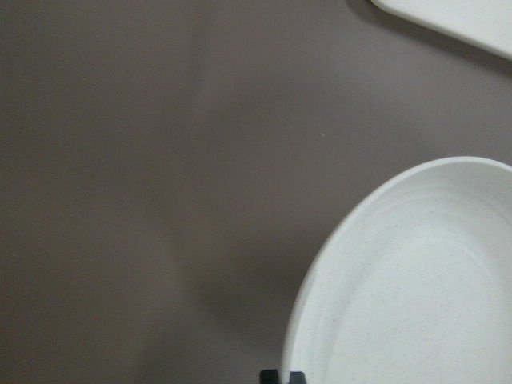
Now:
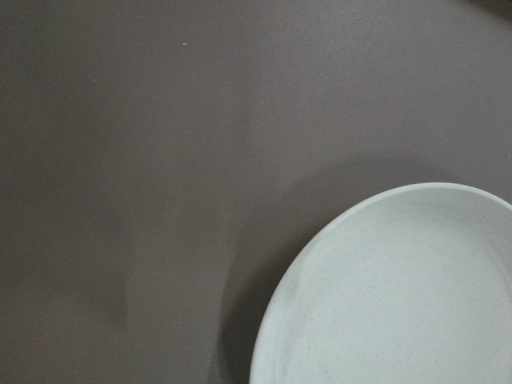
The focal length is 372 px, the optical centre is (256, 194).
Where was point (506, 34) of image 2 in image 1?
out of view
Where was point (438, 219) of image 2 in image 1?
out of view
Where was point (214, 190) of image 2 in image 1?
hidden
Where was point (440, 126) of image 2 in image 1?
out of view
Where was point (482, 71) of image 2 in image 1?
out of view
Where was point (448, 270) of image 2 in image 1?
out of view
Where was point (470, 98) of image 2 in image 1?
out of view
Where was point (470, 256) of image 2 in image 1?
out of view
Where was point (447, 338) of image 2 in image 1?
out of view
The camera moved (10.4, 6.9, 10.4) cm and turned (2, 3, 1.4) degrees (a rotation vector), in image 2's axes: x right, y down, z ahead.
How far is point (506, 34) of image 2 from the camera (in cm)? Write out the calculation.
Match in image 1: out of view, so can't triangulate
Depth ≈ 24.1 cm
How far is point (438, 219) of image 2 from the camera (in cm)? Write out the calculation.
Match in image 1: out of view, so can't triangulate
Depth ≈ 21.8 cm
